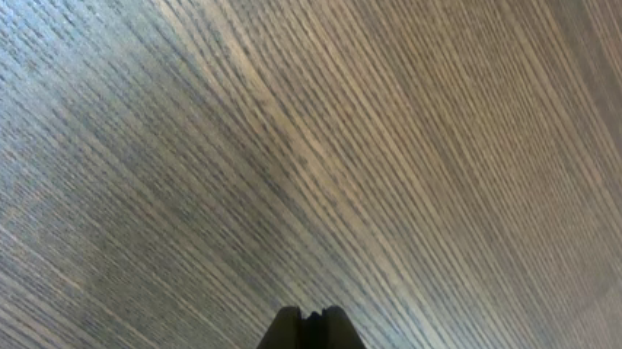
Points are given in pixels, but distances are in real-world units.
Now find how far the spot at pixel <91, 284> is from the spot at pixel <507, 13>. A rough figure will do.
17 cm

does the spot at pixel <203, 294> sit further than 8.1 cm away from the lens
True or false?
True

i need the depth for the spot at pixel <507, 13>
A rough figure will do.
17 cm

